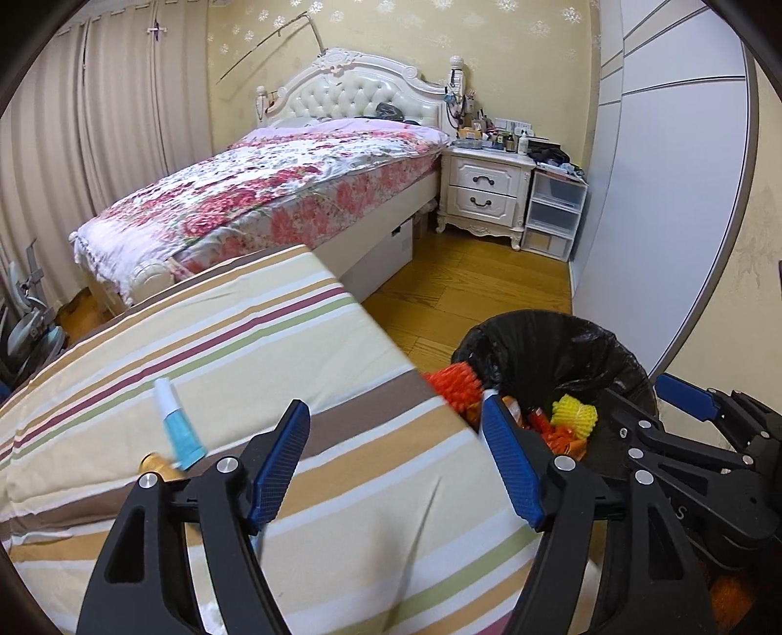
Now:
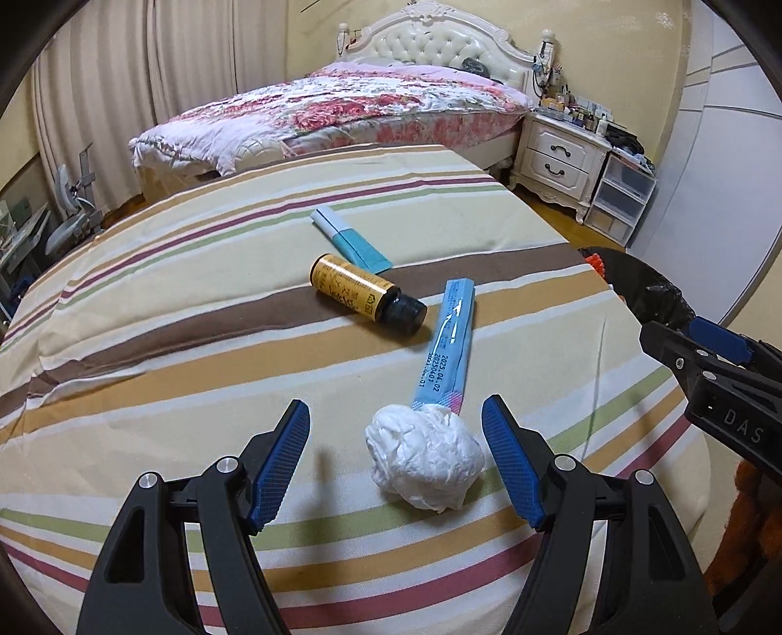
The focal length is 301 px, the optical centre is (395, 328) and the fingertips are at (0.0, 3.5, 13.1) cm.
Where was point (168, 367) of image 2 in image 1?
[84, 535]
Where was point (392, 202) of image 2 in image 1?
[223, 358]
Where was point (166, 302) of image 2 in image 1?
[74, 477]
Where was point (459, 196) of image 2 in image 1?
[287, 335]
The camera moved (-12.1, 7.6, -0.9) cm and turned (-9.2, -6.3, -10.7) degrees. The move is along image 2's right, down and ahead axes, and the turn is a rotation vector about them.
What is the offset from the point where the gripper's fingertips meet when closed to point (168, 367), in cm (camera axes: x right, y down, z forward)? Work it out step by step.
Match in image 1: (84, 535)
Lens distortion: too large to triangulate
Depth ≈ 14.3 cm
Right of the camera ≈ -13.8 cm
Down from the camera ≈ 2.4 cm
Offset = (right, down, depth) - fingertips = (-13.8, 2.4, 14.3) - (0.0, 3.5, 13.1) = (-13.8, -1.1, 1.2) cm
If I closed now, would that point be between the fingertips? no
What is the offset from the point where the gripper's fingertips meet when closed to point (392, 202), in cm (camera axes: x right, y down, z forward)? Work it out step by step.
Match in image 1: (223, 358)
Lens distortion: too large to triangulate
Depth ≈ 25.1 cm
Right of the camera ≈ -0.2 cm
Down from the camera ≈ -11.2 cm
Offset = (right, down, depth) - fingertips = (-0.2, -11.2, 25.1) - (0.0, 3.5, 13.1) = (-0.2, -14.7, 12.0) cm
If I closed now, would that point be between the fingertips? no
